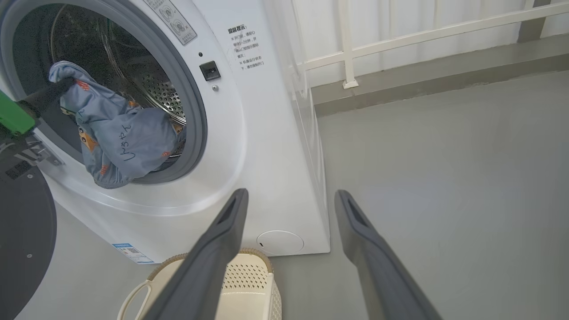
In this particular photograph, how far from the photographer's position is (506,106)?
74.5 centimetres

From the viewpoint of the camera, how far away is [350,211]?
0.288 feet

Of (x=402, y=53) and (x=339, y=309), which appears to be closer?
(x=339, y=309)

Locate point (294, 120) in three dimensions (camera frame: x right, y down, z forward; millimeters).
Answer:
(13, -56, 299)

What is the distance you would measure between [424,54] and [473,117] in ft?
1.431

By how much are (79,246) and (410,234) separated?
3.684 ft

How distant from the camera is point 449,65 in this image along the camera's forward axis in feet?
3.121

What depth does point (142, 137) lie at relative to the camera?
0.315 meters

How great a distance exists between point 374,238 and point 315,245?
42.8cm

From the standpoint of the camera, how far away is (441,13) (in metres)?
0.867

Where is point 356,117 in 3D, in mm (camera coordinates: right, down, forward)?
(315, -196, 965)

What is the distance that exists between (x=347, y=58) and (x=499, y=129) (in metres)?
0.611

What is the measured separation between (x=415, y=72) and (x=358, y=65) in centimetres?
25.4

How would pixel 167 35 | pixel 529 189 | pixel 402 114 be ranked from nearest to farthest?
pixel 167 35 → pixel 529 189 → pixel 402 114

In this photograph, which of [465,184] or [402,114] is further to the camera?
[402,114]

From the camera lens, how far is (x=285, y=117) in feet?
0.964

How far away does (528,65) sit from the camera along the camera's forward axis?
0.836 m

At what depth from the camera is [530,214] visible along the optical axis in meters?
0.440

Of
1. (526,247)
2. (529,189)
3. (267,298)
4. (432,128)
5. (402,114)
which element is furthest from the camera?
(402,114)

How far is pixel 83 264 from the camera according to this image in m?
0.717

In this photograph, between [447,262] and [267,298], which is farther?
[447,262]

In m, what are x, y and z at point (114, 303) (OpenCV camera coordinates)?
(-0.461, 0.381, 0.564)

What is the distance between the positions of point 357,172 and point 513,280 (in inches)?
16.11
